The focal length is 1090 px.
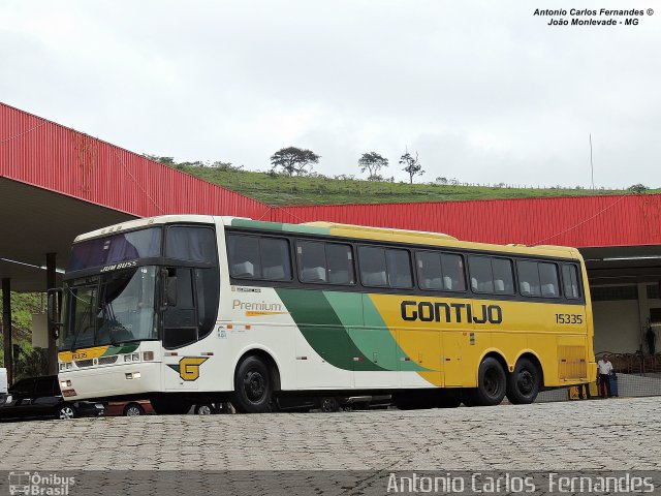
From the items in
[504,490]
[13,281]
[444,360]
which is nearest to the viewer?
[504,490]

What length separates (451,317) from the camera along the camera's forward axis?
22.1 meters

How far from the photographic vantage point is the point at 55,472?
10.4 metres

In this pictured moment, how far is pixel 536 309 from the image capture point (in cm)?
2405

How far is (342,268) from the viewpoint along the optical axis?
66.1 feet

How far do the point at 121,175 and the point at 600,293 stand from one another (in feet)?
90.7

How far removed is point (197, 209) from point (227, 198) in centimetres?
182

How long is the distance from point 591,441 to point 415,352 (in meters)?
9.30

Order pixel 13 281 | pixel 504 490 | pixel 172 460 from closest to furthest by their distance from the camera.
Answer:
pixel 504 490 → pixel 172 460 → pixel 13 281

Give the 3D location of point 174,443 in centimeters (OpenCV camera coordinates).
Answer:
(-175, 219, 1220)

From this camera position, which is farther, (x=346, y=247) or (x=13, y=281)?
(x=13, y=281)

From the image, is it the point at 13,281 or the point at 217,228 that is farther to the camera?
the point at 13,281

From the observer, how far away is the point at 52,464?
10.9 m

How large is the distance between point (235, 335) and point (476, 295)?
22.2 feet

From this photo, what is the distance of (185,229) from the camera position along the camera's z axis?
1781 centimetres

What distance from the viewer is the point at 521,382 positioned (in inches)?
928

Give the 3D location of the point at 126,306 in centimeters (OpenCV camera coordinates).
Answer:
(-324, 93, 1734)

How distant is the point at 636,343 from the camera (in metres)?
47.4

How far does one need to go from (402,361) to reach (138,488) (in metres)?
11.8

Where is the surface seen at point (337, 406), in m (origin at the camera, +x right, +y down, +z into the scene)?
(0.15, 3.45, 23.77)

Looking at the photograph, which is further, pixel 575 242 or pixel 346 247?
pixel 575 242

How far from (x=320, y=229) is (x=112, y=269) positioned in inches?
163

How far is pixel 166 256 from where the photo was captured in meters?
17.4
